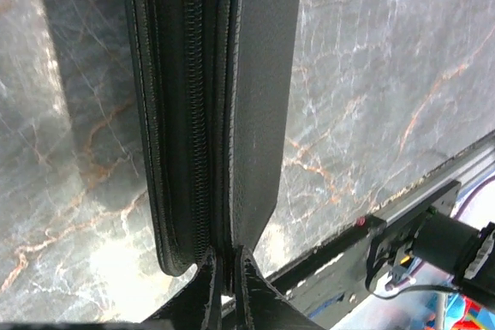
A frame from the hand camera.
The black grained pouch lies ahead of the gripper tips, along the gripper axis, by 37 millimetres.
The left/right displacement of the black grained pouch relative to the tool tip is 5 millimetres left.
